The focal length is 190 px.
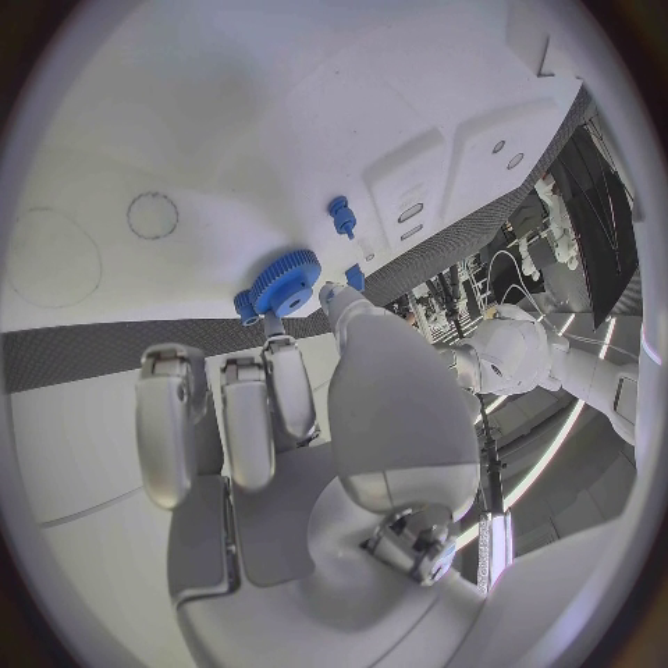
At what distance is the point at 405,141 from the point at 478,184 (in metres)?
0.12

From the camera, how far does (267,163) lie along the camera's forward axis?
68 mm

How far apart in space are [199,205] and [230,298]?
0.10 m

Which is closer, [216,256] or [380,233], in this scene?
[216,256]

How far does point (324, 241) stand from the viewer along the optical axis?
0.15 meters

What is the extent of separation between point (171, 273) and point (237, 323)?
0.14 meters

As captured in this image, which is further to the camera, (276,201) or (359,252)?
(359,252)

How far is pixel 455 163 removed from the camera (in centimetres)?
9.9

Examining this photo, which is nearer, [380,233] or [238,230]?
[238,230]

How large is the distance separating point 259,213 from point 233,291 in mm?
77

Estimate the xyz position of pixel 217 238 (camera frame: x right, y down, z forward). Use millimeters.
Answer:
(-63, -44, 92)

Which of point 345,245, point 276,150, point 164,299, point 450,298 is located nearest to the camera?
point 276,150

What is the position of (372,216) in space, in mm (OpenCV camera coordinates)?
(36, -77, 139)

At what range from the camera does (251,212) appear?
89 millimetres

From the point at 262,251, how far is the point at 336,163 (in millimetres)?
69

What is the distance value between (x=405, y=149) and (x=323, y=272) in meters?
0.13

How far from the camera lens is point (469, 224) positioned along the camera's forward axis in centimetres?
25.3

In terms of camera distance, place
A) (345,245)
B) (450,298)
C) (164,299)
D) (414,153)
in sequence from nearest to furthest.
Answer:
(414,153) → (164,299) → (345,245) → (450,298)

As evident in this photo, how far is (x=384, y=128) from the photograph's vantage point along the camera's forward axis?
0.07m

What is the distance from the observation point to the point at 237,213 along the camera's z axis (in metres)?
0.08

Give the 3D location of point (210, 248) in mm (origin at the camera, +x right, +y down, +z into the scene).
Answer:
(-70, -41, 95)

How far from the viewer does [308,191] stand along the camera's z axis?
3.71 inches

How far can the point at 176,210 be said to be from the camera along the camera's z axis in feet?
0.20
